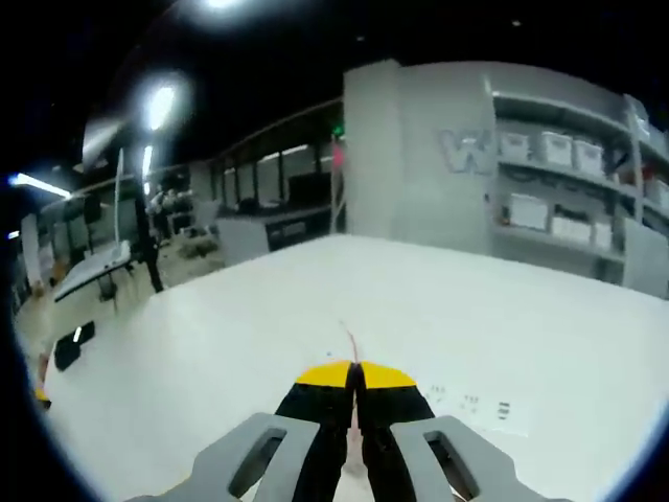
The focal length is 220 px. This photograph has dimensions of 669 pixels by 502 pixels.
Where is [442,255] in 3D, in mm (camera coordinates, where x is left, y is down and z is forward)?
(-303, -16, 681)

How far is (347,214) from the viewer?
2638mm

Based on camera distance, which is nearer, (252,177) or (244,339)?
(244,339)

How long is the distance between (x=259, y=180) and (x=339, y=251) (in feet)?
12.764

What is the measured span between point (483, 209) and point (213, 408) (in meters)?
2.527

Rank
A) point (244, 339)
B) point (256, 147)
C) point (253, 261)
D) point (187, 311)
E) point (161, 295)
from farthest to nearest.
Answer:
1. point (256, 147)
2. point (253, 261)
3. point (161, 295)
4. point (187, 311)
5. point (244, 339)

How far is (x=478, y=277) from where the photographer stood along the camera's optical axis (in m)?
0.499

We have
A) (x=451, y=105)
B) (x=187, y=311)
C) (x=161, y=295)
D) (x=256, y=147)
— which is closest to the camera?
(x=187, y=311)

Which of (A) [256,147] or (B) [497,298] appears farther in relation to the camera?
(A) [256,147]

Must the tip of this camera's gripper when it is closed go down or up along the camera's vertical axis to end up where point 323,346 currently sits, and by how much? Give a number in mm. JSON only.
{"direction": "down", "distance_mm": 65}

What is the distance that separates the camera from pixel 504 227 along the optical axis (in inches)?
57.88

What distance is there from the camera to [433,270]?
56.3cm

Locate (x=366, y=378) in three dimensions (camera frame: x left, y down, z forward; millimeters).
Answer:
(-7, 51, 87)

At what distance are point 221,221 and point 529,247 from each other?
11.155 ft

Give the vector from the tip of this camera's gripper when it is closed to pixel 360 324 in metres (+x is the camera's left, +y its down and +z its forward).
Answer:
(-0.005, 0.047, 0.218)

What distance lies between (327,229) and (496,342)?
2406 millimetres

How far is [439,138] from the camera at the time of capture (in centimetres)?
202.6

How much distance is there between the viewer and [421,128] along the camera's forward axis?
82.09 inches

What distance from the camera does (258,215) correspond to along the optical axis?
2064 mm

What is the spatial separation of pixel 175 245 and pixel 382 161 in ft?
10.908

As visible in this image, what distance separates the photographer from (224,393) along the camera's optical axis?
0.645 ft

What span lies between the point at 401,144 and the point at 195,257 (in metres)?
3.212

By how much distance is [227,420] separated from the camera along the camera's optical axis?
161mm

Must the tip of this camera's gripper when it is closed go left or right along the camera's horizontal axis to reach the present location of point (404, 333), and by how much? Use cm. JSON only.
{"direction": "right", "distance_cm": 7.1}

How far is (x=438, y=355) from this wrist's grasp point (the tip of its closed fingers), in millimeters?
188

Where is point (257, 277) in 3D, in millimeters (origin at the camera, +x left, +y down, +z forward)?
(238, 44, 540)

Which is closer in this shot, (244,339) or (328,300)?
(244,339)
